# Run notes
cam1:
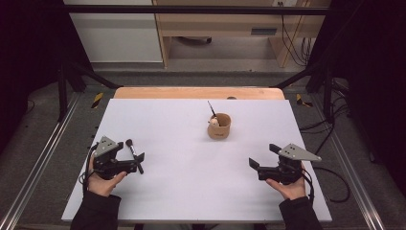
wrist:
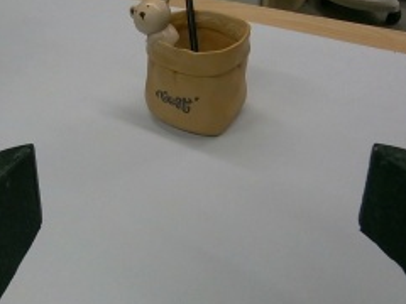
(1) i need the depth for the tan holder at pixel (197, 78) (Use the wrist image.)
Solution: 0.261 m
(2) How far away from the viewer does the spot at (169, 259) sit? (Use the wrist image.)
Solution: 0.220 m
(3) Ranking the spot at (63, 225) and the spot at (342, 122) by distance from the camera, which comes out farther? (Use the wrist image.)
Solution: The spot at (342, 122)
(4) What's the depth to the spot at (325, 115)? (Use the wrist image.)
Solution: 0.316 m
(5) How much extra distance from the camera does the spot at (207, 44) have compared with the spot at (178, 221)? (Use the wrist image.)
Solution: 0.070 m
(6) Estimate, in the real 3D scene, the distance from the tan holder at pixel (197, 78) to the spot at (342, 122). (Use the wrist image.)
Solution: 0.129 m
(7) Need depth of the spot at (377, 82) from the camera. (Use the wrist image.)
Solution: 0.350 m
